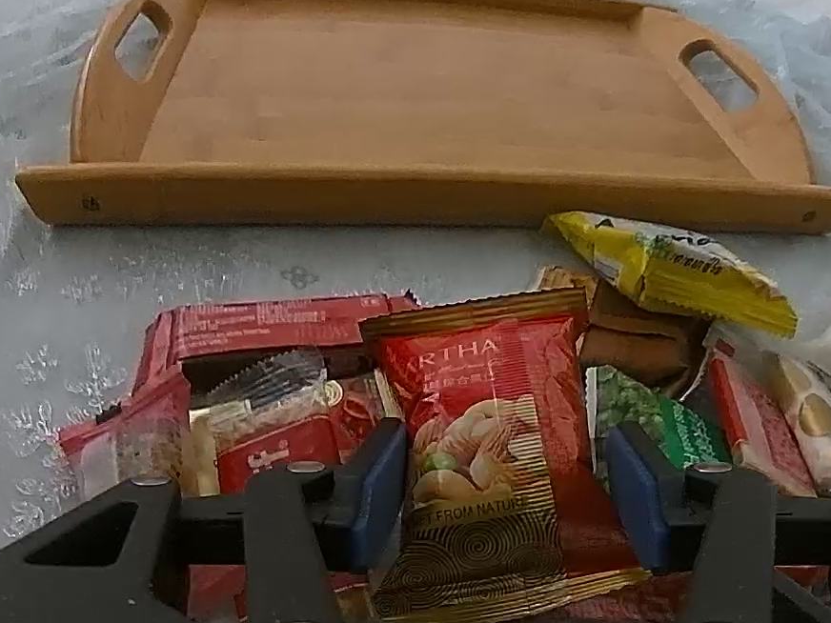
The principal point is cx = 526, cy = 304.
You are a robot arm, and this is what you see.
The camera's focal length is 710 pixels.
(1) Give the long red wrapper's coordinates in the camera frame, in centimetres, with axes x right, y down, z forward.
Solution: (-7.3, 1.8, 20.5)
